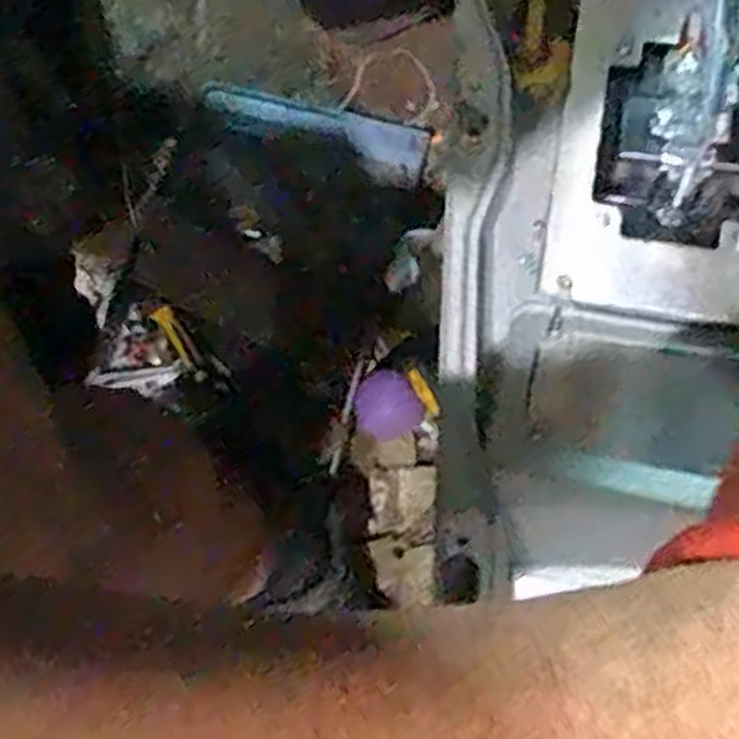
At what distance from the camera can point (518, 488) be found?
318 mm

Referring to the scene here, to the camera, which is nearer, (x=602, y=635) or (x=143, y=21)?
(x=602, y=635)

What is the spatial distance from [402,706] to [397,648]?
0.040 feet

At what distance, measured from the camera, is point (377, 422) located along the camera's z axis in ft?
2.276

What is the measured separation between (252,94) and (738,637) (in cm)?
69.1

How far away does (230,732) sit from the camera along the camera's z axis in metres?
0.170

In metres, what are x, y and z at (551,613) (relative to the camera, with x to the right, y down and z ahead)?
(0.037, 0.048, 0.189)

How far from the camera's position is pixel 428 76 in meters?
0.783

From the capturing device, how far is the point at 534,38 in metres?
0.352

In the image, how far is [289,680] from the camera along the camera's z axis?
7.05 inches

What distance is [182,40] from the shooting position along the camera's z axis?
31.22 inches

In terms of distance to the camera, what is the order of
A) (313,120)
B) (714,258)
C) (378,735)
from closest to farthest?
(378,735)
(714,258)
(313,120)

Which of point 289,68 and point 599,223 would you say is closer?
point 599,223

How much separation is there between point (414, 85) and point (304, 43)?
4.36 inches

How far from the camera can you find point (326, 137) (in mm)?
772

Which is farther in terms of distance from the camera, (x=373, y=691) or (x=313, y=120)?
(x=313, y=120)

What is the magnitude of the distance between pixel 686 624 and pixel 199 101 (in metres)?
0.699

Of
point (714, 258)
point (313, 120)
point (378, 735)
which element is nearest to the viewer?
point (378, 735)

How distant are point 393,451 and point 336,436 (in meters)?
0.053

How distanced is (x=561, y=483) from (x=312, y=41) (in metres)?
0.599

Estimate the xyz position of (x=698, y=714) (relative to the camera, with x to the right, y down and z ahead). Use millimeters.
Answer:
(61, 63, 177)

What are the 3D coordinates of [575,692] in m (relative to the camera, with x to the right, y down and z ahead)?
(0.038, 0.058, 0.177)

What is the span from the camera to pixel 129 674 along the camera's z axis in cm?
17.3
